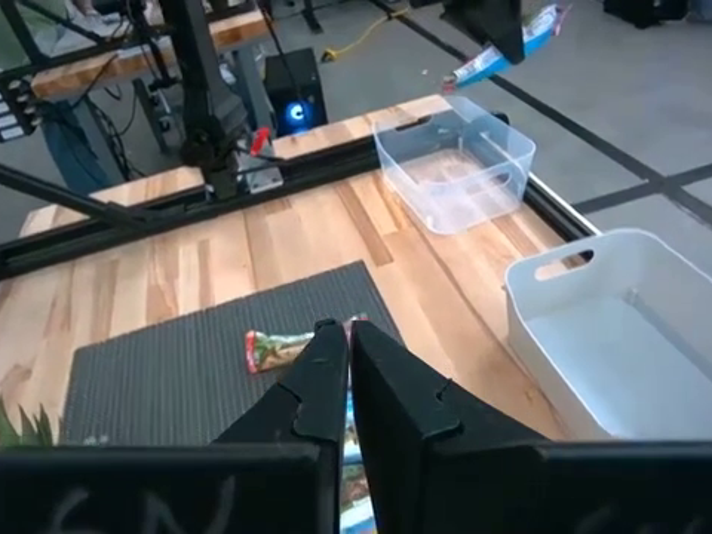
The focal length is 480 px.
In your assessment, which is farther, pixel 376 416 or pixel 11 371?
pixel 11 371

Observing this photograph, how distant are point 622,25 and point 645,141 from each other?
56.77 inches

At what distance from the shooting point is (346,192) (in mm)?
704

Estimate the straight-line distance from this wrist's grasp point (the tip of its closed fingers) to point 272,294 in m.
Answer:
0.47

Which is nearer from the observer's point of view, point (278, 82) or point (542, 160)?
point (278, 82)

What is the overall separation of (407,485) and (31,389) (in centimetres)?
57.9

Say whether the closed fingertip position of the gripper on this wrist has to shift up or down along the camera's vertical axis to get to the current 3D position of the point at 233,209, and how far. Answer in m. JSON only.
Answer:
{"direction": "up", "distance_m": 0.102}

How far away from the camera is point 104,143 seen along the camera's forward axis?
1.64 meters

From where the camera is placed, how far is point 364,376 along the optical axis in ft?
0.29

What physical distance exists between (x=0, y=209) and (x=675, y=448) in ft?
10.72

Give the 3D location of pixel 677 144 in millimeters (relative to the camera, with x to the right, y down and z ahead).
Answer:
(1340, -514, 2146)

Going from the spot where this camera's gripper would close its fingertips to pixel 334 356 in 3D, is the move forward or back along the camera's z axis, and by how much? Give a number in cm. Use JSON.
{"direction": "back", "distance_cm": 2.4}

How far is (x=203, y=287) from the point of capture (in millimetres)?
593

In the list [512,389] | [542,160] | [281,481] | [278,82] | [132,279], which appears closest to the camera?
[281,481]

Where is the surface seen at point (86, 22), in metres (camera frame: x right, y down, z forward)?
(-0.952, -0.864, 1.602)

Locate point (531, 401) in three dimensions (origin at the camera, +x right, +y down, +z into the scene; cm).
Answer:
(14.9, 11.5, 42.9)

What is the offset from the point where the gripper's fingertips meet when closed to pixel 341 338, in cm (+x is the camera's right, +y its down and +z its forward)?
(-0.3, -0.3, -1.4)

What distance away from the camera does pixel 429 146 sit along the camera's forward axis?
2.444 feet

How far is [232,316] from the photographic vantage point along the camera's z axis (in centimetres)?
54.9

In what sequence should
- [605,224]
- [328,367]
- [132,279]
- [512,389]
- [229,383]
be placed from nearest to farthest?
[328,367]
[512,389]
[229,383]
[132,279]
[605,224]

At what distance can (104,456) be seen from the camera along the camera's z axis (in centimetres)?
3.3

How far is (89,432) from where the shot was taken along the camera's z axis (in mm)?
454

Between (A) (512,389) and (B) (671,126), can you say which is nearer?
(A) (512,389)

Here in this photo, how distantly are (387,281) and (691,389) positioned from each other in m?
0.29

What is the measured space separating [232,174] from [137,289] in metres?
0.21

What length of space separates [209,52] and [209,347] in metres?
0.36

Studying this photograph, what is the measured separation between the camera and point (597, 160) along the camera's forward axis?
84.41 inches
